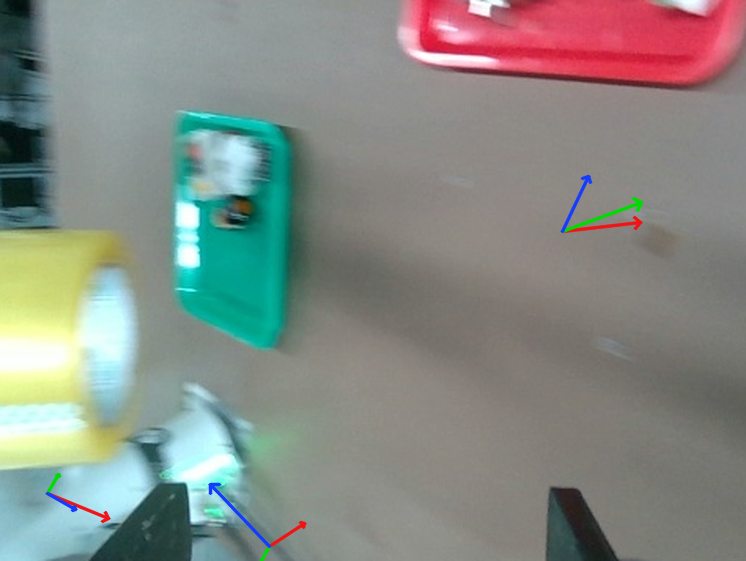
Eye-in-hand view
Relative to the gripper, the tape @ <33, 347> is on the left.
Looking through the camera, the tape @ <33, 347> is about 30 cm away.
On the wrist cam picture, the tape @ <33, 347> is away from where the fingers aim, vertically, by 1 cm up.
